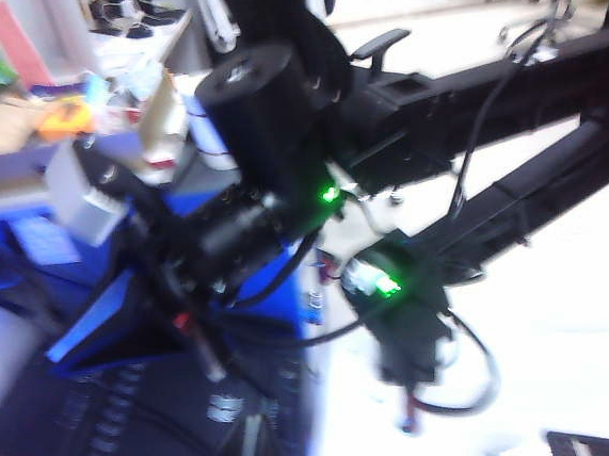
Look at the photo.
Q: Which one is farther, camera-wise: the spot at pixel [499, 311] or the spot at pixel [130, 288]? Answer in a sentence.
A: The spot at pixel [499, 311] sits farther back.
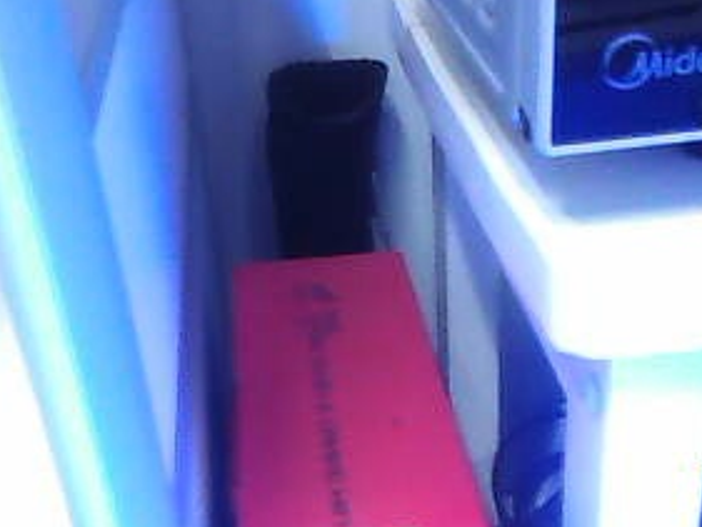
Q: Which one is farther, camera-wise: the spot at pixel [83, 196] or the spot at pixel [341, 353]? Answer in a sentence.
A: The spot at pixel [341, 353] sits farther back.
